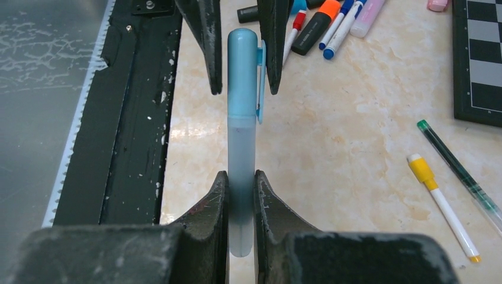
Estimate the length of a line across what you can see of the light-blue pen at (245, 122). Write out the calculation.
Real size ≈ 11.7 cm
Edges: (245, 255), (246, 29)
Apparent size = √((246 − 245)² + (255 − 29)²) = 226 px
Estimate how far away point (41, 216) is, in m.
0.287
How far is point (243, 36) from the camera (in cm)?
11.4
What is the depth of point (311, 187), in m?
0.285
